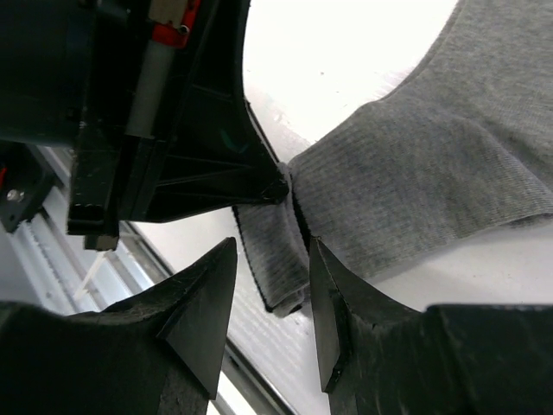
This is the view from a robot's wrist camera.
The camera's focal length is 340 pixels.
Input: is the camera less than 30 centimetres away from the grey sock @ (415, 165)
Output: yes
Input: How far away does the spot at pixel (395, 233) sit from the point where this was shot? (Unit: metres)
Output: 0.159 metres
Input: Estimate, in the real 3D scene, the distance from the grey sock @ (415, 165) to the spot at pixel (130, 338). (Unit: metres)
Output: 0.145 metres
